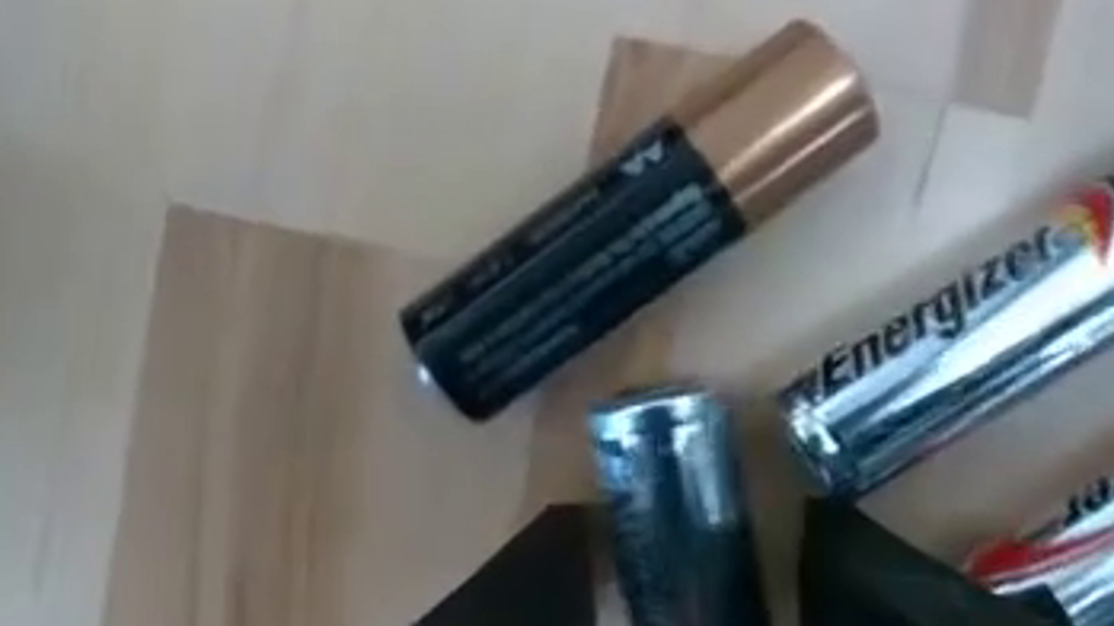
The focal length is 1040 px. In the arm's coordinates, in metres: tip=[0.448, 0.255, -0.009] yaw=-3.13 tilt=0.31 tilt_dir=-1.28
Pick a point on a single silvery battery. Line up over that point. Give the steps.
Single silvery battery: at (684, 605)
Spot straight below the gripper: (688, 552)
Gap right in the image ≈ 0.000 m
Gap up in the image ≈ 0.000 m
Image right, in the arm's axes = (cos(yaw), sin(yaw)) = (cos(-3.13), sin(-3.13)) = (-1.000, -0.012)
Image up, in the arm's axes = (-sin(yaw), cos(yaw)) = (0.012, -1.000)
Move = gap right · image right + gap up · image up = 0.000 · (-1.000, -0.012) + 0.000 · (0.012, -1.000) = (0.000, 0.000) m
New position = tip + move = (0.448, 0.255) + (0.000, 0.000) = (0.448, 0.255) m
Length of the move = √(0.000² + 0.000²) = 0.000 m
Lined up before moving (within 0.02 m)? 0.000 < 0.02, so yes
